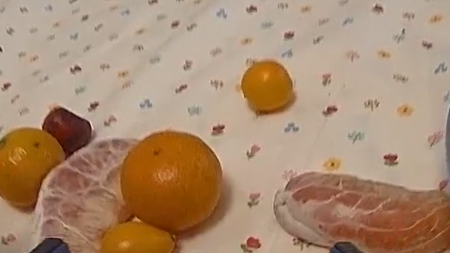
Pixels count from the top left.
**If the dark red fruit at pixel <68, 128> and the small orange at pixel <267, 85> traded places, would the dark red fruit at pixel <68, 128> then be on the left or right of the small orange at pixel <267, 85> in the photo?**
right

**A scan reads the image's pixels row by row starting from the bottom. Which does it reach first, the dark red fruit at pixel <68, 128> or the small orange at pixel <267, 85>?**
the dark red fruit

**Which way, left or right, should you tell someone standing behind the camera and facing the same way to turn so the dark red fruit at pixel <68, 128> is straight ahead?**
left

